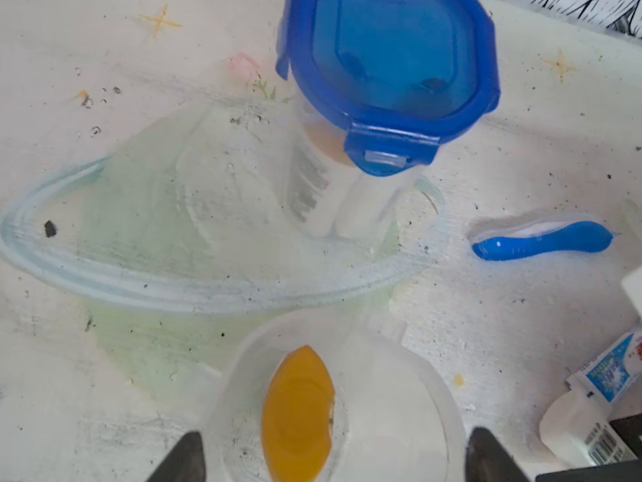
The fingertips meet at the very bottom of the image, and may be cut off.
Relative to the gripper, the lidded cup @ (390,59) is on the right.
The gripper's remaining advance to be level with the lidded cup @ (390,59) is 11.3 centimeters.
